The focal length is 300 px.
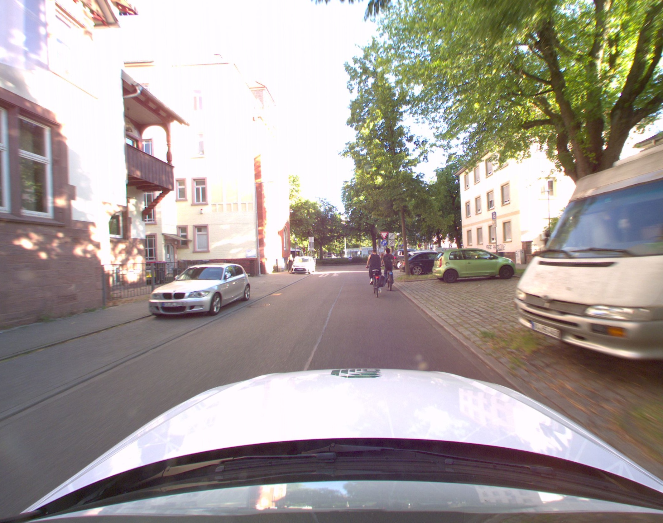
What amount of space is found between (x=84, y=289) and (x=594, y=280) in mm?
11508

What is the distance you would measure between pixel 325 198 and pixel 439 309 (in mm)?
43665

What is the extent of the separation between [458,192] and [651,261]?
3611 centimetres

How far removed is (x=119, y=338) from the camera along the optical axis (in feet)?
21.9

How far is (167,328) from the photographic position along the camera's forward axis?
7.43m

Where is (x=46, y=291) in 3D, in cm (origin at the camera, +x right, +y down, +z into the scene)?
(-704, 73, 804)

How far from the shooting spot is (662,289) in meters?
2.64

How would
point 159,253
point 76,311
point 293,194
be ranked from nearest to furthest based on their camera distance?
point 76,311 < point 159,253 < point 293,194

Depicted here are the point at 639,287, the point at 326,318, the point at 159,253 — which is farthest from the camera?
the point at 159,253

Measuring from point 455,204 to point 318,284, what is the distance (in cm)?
3324

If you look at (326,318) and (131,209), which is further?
(131,209)

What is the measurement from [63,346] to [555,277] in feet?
27.9

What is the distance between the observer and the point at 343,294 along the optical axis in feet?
37.2

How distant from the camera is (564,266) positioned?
3.56 m

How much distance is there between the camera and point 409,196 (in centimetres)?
1509

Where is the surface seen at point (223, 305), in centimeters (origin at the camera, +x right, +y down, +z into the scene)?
(-318, 128, 924)

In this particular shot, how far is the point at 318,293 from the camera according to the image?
12.5 m

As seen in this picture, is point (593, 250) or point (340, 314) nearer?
point (593, 250)

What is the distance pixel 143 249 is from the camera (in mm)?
16693

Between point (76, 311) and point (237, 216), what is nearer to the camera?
point (76, 311)

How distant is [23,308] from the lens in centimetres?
754

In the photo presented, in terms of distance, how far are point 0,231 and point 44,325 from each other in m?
2.26

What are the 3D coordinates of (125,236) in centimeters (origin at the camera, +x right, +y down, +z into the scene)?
(-1007, -125, 1555)
